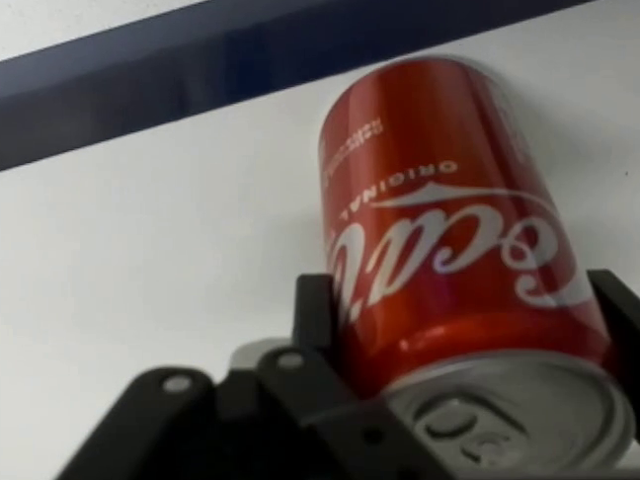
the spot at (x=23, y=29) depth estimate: 831 mm.
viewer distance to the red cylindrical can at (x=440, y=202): 146 mm.
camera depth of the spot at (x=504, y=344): 123 mm.
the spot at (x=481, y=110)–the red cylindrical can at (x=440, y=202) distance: 38 mm.
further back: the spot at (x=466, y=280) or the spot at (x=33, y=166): The spot at (x=33, y=166).
